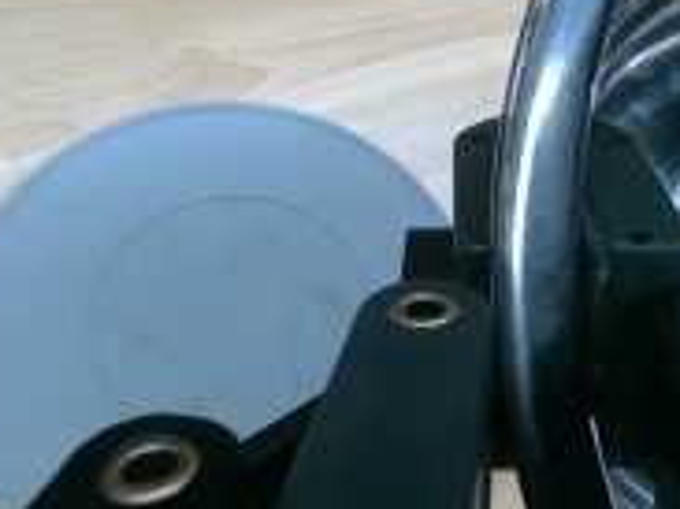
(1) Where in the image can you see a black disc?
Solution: I can't see the black disc here.
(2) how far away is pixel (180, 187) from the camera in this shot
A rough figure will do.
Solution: about 28 centimetres
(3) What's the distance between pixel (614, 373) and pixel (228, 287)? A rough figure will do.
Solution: about 20 centimetres
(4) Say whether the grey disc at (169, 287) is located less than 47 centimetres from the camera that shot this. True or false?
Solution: true
